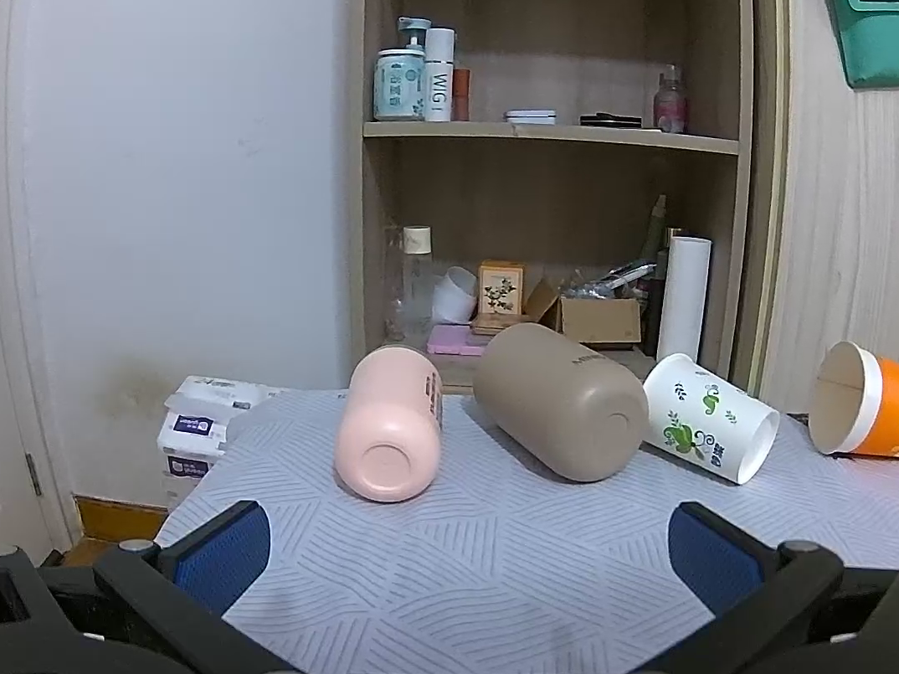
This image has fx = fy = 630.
Operator: Determine whether the pink bottle is wider than 0.03m. (Y/N)
Robot: Y
Operator: Seen from the camera, which is farther off, the pink bottle or the white roll near (689, 254)?
Robot: The white roll
Operator: How far does the camera sit from the light blue patterned cloth? Round it.
Robot: 0.29m
